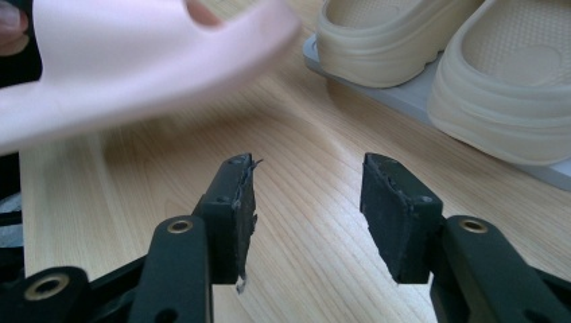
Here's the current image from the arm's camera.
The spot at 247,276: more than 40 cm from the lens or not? no
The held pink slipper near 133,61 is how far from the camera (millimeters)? 190 mm
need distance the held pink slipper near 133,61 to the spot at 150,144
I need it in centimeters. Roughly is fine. 11 cm
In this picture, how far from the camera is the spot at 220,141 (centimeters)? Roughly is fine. 26 cm
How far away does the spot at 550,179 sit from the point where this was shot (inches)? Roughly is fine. 6 in
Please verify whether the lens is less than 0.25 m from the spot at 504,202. yes
